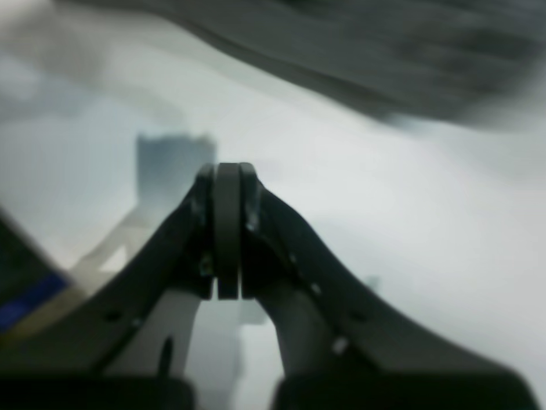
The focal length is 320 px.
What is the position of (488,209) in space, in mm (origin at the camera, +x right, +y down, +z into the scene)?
(92, 2, 141)

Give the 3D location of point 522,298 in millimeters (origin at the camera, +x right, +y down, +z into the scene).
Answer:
(114, 43, 151)

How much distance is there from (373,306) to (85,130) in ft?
0.47

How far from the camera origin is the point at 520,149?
0.442 ft

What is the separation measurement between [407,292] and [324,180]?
0.07 m

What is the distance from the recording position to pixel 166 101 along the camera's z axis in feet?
0.46

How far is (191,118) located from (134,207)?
0.05 m

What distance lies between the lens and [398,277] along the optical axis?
0.497 ft

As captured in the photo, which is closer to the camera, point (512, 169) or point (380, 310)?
point (380, 310)

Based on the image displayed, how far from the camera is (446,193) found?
0.14 meters

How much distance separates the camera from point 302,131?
139mm

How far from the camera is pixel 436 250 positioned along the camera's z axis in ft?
0.48

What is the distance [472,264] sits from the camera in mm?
148

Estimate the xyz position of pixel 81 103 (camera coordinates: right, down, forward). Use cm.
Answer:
(-8.8, -4.7, 14.1)

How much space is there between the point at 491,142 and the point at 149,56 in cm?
14.8

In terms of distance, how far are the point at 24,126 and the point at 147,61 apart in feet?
0.23

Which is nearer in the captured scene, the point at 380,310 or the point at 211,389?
the point at 380,310

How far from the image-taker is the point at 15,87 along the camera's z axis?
141 millimetres

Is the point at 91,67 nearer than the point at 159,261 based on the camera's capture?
No

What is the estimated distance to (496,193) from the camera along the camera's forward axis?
0.14m

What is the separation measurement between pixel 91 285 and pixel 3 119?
0.301ft
